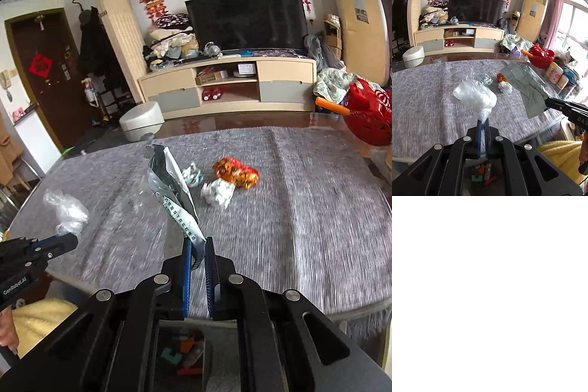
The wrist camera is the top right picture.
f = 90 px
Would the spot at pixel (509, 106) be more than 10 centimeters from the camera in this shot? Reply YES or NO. YES
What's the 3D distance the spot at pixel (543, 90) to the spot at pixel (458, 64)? ~36.1 centimeters
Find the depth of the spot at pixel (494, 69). ~40.6 centimeters
